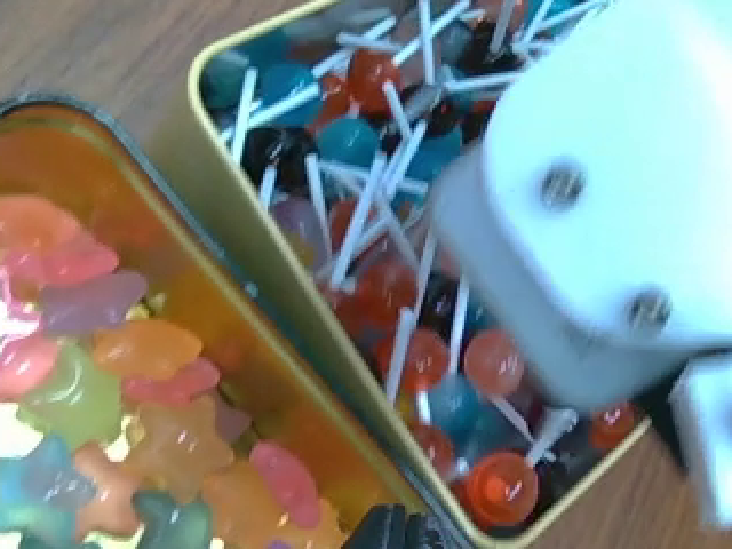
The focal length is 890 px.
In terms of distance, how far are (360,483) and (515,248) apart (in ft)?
0.270

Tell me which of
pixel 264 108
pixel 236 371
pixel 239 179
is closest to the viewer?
pixel 239 179

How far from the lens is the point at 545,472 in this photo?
196 mm

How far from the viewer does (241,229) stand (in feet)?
0.566

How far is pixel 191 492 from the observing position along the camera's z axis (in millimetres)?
186

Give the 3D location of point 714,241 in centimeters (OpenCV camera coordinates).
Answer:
(4.4, -0.4, 10.9)

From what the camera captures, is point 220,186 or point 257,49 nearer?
point 220,186

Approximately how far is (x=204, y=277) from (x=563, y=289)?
0.081m

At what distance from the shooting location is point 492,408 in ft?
0.680

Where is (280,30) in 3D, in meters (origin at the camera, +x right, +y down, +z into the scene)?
(-0.017, -0.050, 0.195)

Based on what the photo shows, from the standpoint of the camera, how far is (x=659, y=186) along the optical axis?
111 mm

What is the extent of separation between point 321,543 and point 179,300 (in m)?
0.060

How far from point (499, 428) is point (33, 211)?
0.361ft

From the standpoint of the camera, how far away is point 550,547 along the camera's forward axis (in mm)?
235

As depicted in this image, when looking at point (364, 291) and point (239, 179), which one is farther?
point (364, 291)

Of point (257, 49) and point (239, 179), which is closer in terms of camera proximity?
point (239, 179)

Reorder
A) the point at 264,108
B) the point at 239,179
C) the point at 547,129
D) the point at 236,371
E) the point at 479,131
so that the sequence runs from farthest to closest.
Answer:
the point at 479,131 → the point at 264,108 → the point at 236,371 → the point at 239,179 → the point at 547,129

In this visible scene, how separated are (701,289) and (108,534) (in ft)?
0.414

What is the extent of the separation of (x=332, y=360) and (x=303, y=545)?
47 millimetres

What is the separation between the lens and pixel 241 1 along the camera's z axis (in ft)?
0.791

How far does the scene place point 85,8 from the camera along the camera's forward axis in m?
0.222

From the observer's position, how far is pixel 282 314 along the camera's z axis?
0.174 metres

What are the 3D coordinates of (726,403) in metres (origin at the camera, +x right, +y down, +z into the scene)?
(0.042, 0.015, 0.100)
